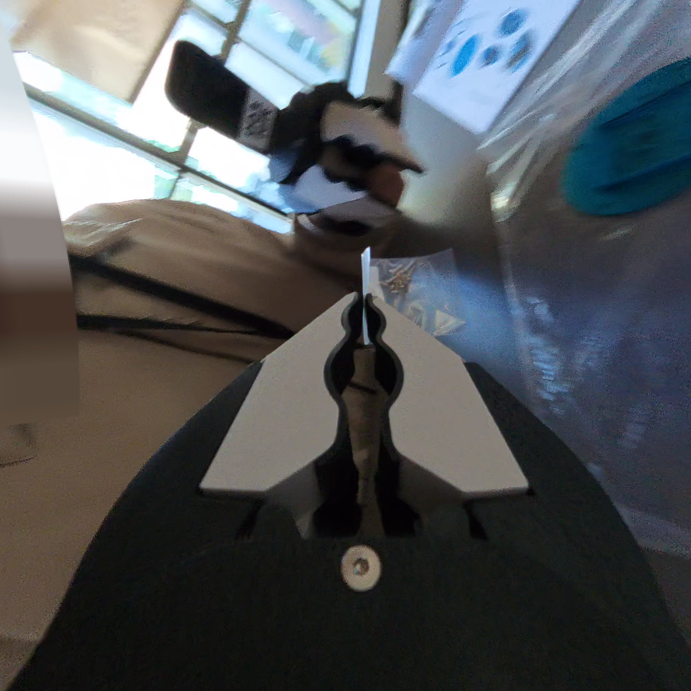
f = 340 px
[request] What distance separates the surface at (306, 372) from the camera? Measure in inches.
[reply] 3.7 inches.
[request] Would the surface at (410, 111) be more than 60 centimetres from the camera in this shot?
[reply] No.
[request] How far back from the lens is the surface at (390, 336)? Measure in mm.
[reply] 106 millimetres.
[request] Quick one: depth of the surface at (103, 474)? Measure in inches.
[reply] 9.6 inches.
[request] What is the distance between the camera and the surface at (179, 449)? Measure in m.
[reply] 0.075 metres.
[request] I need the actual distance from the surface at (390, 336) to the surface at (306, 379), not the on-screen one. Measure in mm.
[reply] 31 millimetres.
